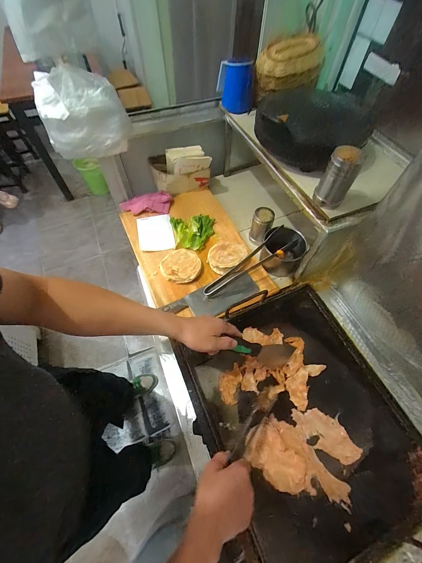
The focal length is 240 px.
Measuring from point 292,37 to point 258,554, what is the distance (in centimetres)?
125.5

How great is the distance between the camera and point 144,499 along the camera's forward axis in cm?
107.3

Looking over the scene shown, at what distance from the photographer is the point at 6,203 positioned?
1.83 metres

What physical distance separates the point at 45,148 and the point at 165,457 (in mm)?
2497

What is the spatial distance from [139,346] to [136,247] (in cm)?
83.8

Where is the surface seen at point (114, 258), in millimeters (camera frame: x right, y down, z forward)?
(-704, -169, 1768)

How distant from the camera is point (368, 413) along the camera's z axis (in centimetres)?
54.5

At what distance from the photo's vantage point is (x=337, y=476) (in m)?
0.49

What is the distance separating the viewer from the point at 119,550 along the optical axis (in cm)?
98.9

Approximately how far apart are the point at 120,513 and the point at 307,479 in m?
1.01

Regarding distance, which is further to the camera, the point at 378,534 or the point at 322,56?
the point at 322,56

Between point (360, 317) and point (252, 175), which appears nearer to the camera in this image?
point (360, 317)

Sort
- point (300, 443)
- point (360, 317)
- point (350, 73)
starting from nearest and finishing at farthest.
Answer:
point (300, 443)
point (360, 317)
point (350, 73)

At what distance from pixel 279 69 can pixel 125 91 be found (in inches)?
76.90

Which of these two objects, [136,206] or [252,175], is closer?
[136,206]

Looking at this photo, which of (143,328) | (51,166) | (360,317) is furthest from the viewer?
(51,166)

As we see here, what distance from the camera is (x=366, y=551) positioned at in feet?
1.41

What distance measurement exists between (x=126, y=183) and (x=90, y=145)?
8.39 inches

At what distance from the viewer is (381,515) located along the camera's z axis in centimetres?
45.7

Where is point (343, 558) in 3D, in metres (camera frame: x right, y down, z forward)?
(0.236, 0.492, 0.430)

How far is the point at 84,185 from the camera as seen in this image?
197.4 cm

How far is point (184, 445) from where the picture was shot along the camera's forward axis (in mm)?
1144

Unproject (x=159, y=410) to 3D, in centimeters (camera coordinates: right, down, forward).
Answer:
(-26.6, 66.6, 124.7)
